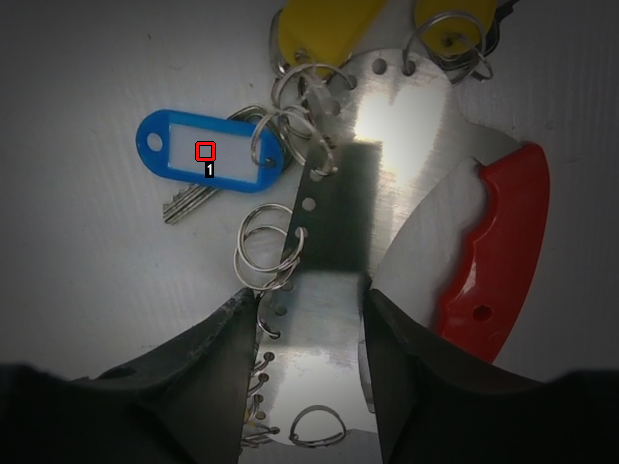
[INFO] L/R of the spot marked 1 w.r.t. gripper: Left.
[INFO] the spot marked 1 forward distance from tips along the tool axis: 0.028 m.
